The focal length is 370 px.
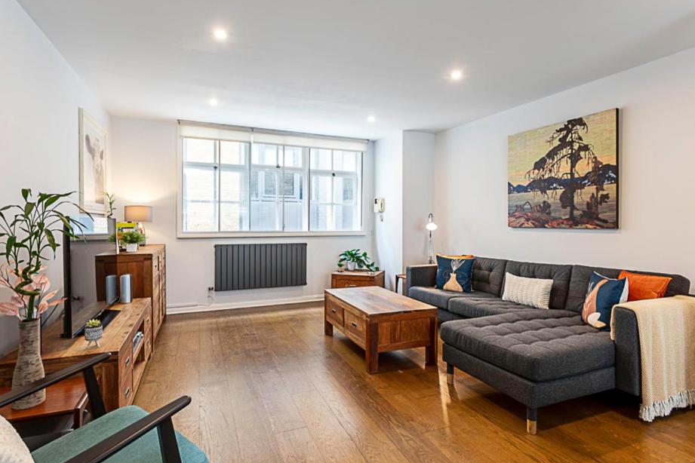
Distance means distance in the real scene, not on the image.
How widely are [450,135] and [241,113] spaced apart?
2.90 m

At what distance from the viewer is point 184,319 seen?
4.72m

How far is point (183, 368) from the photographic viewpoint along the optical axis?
3125mm

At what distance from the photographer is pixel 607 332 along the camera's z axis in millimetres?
2652

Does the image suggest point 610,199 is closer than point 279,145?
Yes

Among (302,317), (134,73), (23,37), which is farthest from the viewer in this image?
(302,317)

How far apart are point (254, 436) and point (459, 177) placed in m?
4.15

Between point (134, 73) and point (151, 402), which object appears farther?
point (134, 73)

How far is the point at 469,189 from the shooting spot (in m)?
5.03

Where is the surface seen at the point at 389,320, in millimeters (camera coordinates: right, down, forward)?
(342, 736, 3127)

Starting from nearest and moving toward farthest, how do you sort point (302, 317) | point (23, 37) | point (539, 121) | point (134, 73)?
point (23, 37) → point (134, 73) → point (539, 121) → point (302, 317)

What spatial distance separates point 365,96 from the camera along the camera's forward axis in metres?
3.96

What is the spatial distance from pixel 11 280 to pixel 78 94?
6.70ft

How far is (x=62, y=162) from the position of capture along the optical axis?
289cm

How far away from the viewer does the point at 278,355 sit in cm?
345

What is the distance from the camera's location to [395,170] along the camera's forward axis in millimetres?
5598

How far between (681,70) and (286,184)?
4.43 metres

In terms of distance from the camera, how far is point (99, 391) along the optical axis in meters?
1.65

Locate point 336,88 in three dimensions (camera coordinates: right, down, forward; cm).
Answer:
(-11, -142, 370)

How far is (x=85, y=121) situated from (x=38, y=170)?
124 cm

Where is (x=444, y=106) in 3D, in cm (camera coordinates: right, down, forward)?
(111, -143, 430)

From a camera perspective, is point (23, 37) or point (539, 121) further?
point (539, 121)

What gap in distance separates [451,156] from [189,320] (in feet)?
13.6
